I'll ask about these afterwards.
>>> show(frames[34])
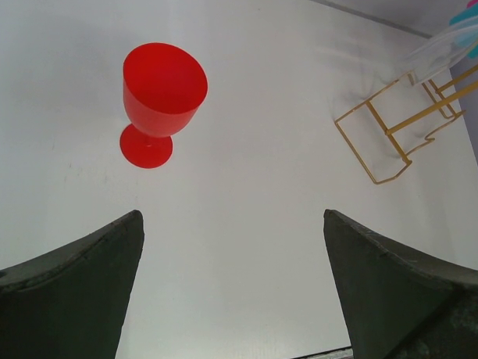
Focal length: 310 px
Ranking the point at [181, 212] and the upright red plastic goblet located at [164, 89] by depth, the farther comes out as the point at [181, 212].
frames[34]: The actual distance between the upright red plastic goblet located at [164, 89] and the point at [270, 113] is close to 25.7 cm.
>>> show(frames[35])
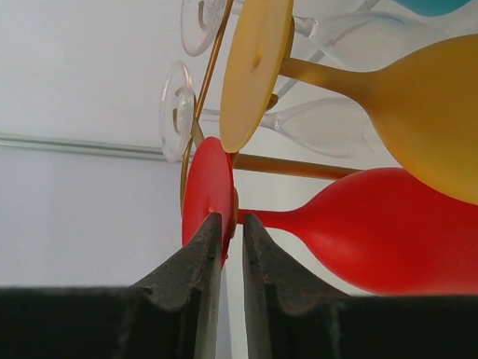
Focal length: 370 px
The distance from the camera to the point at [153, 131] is 94.5 cm.
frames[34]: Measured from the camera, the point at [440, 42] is 48.9 cm away.
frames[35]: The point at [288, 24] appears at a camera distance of 11.0 cm.
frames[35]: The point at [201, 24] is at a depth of 22.5 cm.
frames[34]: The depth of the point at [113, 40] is 46.6 cm.
